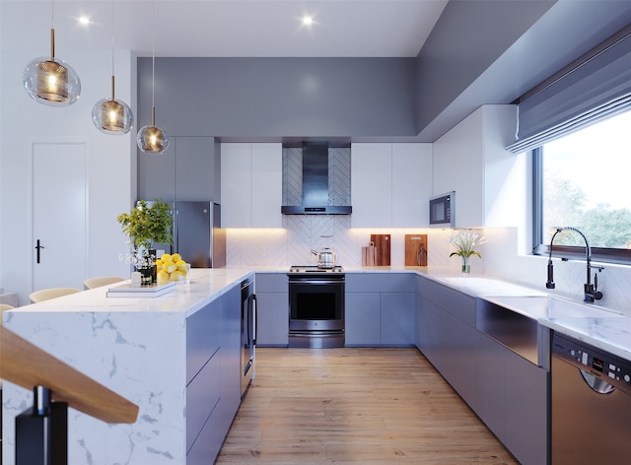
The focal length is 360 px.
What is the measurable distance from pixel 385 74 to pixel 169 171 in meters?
2.72

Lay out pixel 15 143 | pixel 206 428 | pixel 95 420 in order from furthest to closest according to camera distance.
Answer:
pixel 15 143 → pixel 206 428 → pixel 95 420

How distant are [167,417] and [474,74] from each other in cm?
276

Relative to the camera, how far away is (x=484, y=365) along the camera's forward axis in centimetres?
232

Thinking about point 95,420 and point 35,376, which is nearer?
point 35,376

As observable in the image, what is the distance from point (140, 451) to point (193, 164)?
125 inches

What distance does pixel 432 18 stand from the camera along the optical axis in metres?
3.27

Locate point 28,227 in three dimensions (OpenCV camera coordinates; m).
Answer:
(-3.27, -0.06, 4.05)

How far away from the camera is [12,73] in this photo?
13.3ft

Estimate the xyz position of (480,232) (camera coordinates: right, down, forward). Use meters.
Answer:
(1.67, 0.00, 3.60)

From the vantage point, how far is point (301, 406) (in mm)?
2693

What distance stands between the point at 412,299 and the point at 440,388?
45.1 inches

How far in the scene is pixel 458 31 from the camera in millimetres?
2758

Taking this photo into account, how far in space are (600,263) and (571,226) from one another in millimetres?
505

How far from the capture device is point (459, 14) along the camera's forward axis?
8.96 feet

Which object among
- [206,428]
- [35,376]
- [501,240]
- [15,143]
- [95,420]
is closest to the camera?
[35,376]

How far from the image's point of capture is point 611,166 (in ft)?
7.20

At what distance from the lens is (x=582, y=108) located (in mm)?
2172

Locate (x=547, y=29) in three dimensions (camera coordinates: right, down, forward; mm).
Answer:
(1222, -1072, 1873)

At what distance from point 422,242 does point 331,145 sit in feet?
5.58

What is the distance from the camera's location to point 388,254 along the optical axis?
456 cm

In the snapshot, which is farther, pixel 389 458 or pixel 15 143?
pixel 15 143

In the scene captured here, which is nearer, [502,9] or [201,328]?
[201,328]
